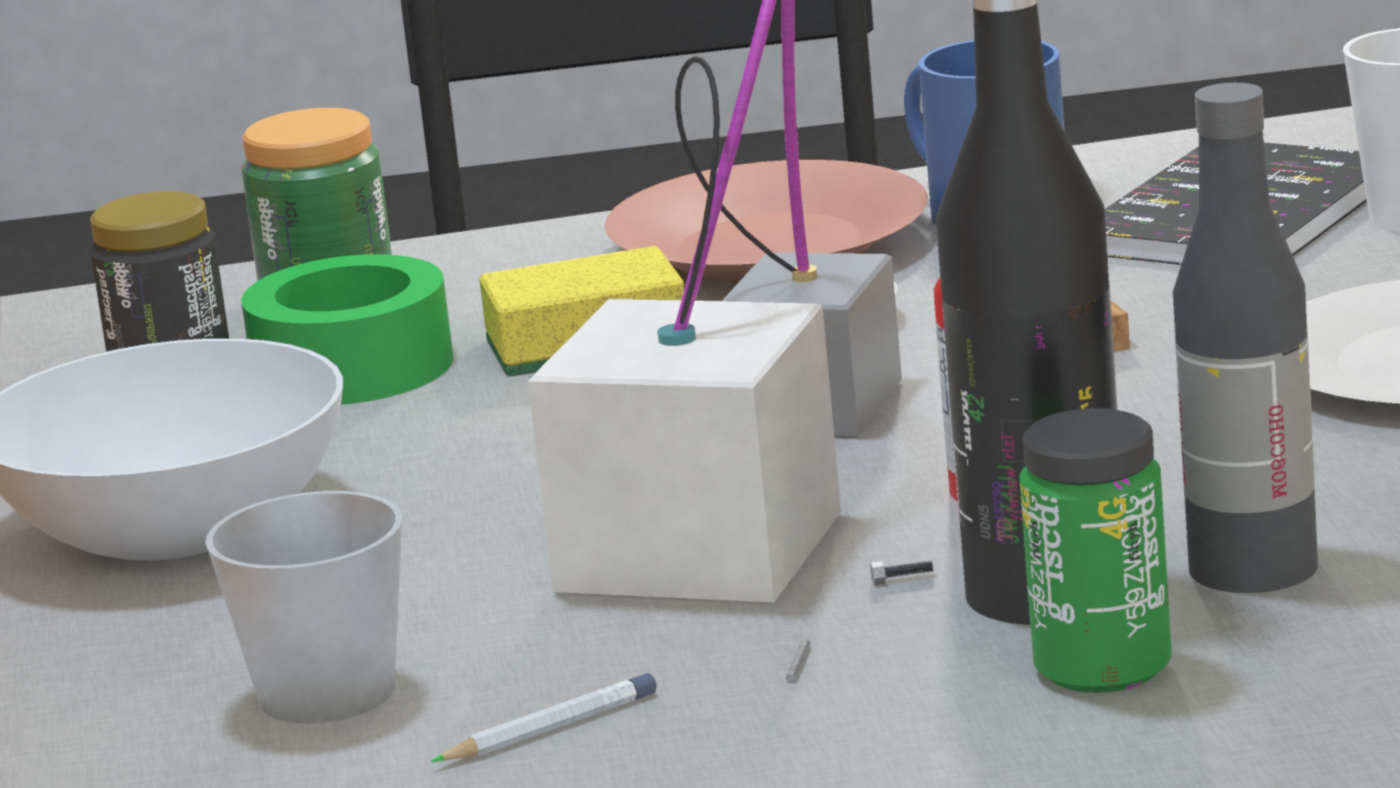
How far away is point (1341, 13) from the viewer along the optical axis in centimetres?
579.9

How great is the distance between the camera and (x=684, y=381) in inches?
73.88

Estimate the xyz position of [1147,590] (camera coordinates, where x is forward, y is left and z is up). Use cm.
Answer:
(176.5, -19.5, -8.5)

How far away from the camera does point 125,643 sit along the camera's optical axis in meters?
1.935

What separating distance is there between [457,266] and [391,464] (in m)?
0.317

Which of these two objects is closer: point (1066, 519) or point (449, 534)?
point (1066, 519)

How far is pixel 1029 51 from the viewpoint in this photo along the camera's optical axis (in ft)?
5.856

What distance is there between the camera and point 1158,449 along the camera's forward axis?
204.0cm

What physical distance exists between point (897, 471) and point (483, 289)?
1.067ft

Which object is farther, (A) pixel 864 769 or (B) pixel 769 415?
(B) pixel 769 415

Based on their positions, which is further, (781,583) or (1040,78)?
(781,583)

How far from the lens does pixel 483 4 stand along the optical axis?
362.2 cm

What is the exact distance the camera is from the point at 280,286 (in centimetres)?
226.4

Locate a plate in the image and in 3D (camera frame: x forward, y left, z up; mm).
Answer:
(761,204), at (2450, -37, 114)

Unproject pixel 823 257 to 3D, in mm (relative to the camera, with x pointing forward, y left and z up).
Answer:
(2142, -65, 72)

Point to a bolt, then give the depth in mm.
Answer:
(898,570), 1915 mm

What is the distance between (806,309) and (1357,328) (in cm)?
36.1

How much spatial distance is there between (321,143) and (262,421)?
0.814ft

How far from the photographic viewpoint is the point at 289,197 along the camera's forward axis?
2313 mm
